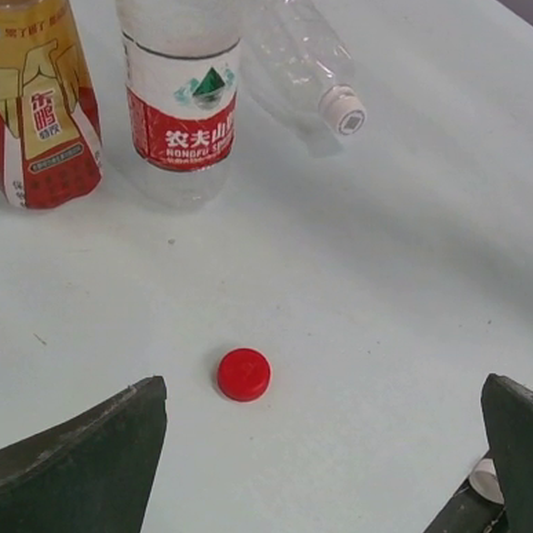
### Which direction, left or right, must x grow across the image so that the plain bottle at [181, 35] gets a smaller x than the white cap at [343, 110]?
right

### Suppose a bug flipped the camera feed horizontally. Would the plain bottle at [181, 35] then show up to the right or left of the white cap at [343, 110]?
right

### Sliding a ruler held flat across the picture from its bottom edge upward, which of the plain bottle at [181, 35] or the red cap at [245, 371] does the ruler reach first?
the red cap

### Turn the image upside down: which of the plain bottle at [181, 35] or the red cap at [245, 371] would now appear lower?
the plain bottle

